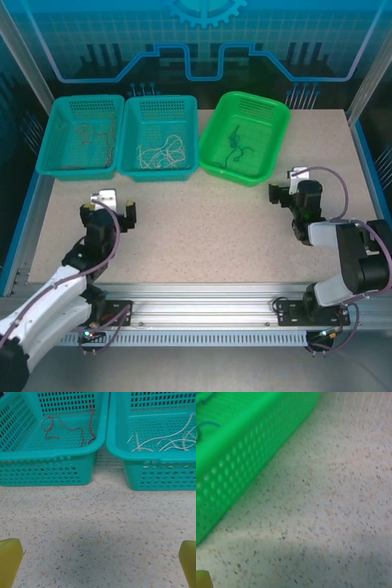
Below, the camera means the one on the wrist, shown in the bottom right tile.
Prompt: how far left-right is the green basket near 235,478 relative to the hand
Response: left by 6.2 cm

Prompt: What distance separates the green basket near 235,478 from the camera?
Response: 16.5 cm

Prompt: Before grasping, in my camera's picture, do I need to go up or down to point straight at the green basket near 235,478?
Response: up

